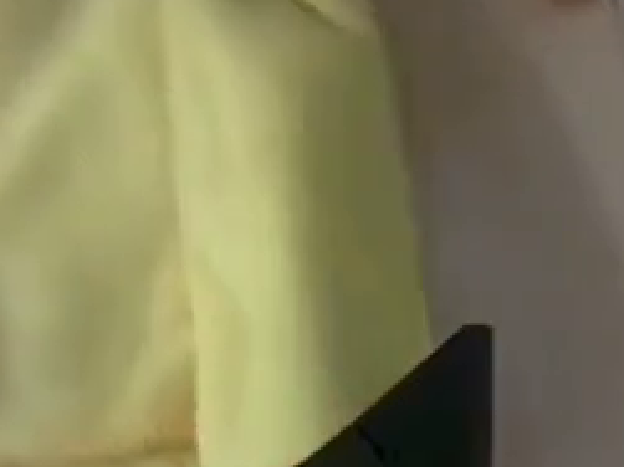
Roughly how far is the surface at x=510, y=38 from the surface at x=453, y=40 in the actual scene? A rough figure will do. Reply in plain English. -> The surface at x=453, y=40 lies at a distance from the surface at x=510, y=38 of about 13 mm.
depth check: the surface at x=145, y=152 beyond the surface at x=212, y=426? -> Yes
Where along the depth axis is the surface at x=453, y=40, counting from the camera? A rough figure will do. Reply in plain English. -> From where the picture was taken, the surface at x=453, y=40 is about 183 mm away.
